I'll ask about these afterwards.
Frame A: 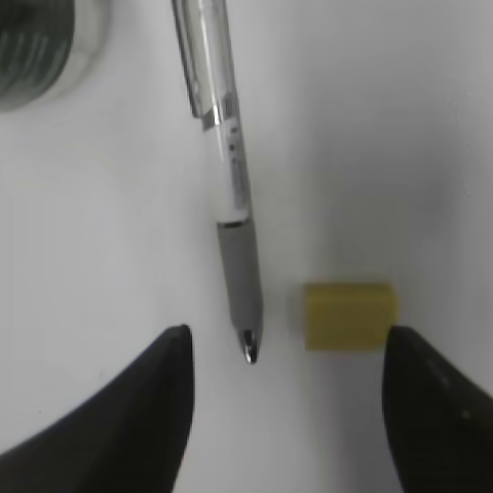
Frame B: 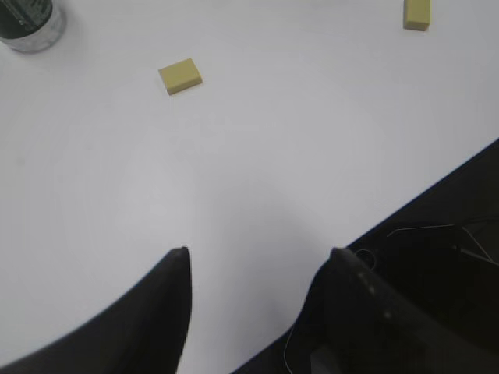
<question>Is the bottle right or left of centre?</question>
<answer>Left.</answer>
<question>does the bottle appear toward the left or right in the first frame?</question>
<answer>Left.</answer>
